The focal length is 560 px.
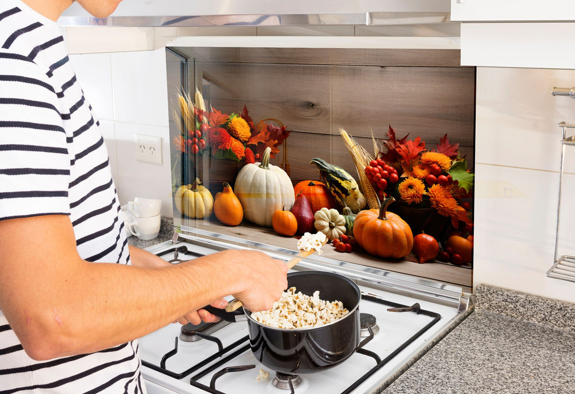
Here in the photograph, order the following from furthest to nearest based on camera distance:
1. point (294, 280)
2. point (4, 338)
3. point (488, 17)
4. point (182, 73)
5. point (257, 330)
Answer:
1. point (182, 73)
2. point (294, 280)
3. point (257, 330)
4. point (488, 17)
5. point (4, 338)

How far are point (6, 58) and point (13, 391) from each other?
366 millimetres

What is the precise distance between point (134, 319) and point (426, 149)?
31.6 inches

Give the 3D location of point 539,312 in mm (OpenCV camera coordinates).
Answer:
(500, 229, 1105)

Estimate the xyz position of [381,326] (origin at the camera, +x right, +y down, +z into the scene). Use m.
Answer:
(0.19, 0.26, 1.13)

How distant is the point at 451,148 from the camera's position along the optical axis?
1.14 meters

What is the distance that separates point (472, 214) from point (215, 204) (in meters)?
0.69

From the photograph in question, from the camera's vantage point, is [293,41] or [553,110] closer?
[553,110]

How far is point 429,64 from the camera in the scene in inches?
44.1

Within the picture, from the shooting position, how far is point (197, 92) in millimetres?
1487

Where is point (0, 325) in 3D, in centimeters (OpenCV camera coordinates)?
(-30, 13, 58)

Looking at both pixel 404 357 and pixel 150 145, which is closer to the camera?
pixel 404 357

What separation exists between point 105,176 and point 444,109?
0.74 m

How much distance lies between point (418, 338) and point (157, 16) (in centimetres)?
76

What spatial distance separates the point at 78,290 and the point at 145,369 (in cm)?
57

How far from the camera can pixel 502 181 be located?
1101 millimetres

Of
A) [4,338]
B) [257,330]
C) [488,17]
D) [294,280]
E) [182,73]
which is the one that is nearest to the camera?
[4,338]

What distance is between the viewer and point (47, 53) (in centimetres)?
54

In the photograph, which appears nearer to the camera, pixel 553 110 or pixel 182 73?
pixel 553 110

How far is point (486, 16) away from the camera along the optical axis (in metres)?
0.70

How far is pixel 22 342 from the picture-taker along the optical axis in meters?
0.48

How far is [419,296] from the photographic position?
1236 mm

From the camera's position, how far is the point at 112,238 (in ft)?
2.08
